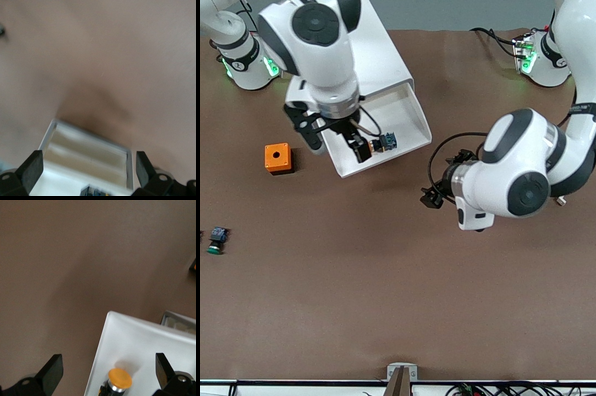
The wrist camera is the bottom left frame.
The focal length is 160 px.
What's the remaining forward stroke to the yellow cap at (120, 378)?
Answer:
7.3 centimetres.
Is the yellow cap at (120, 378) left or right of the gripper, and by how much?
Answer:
Right 1.3 centimetres.
